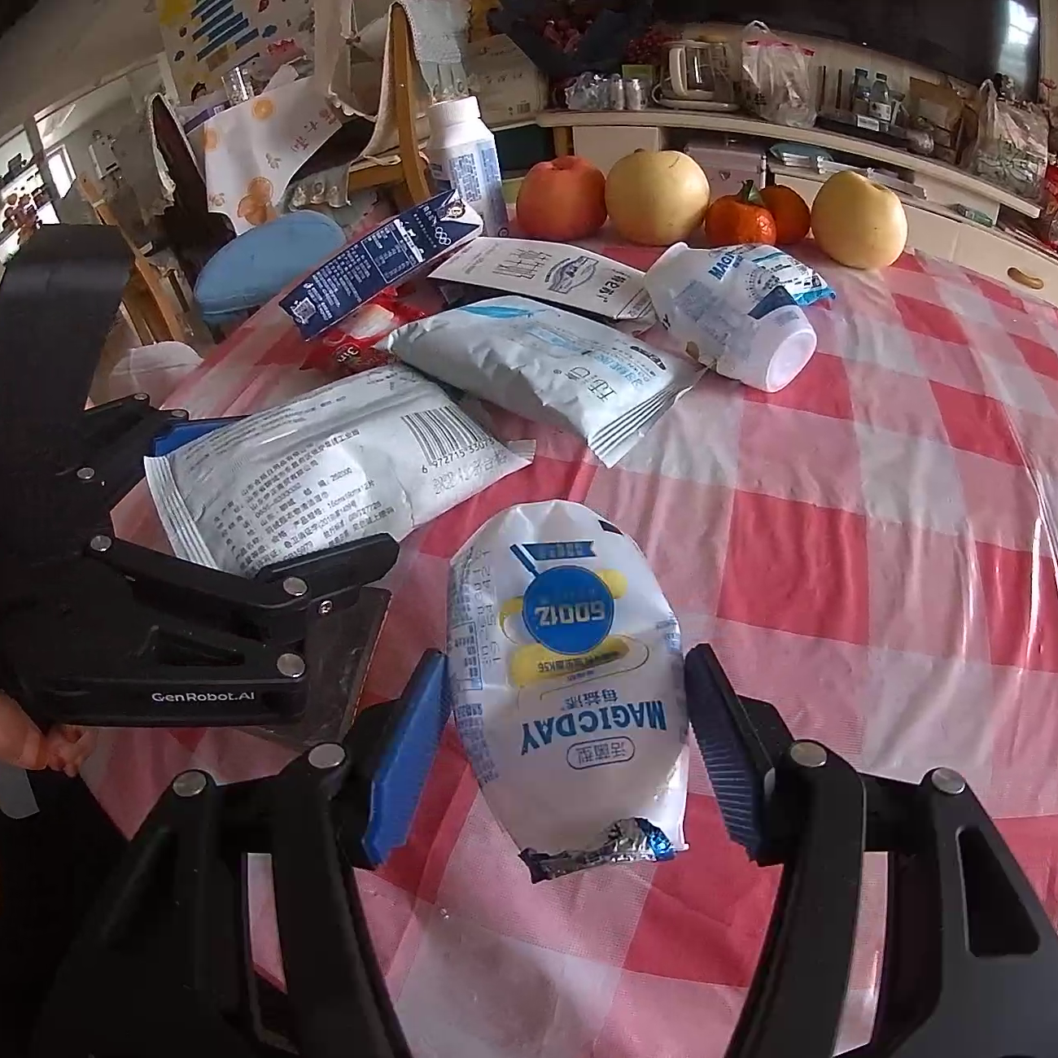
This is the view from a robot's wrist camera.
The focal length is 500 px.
<question>Estimate the distance between the camera and the MAGICDAY milk bag. (Unit: metres) Just the number.</question>
<answer>0.107</answer>
<question>I need the width of the MAGICDAY milk bag. (Unit: metres) Just the number.</question>
<answer>0.055</answer>
